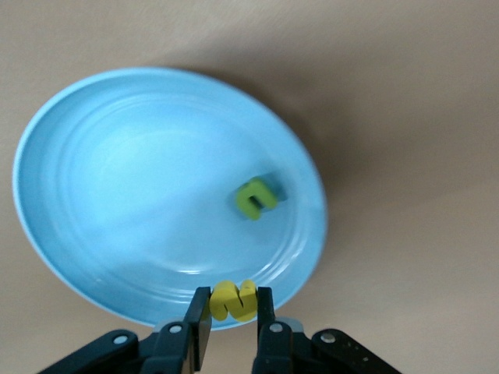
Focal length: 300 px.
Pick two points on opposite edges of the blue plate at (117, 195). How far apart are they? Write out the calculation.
Real span ≈ 18.9 cm
Opposite edges: (19, 215), (316, 171)
Span in pixels = sqrt((316 - 19)^2 + (215 - 171)^2) = 300 px
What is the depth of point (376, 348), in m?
0.284
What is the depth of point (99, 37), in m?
0.169
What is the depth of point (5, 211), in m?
0.224
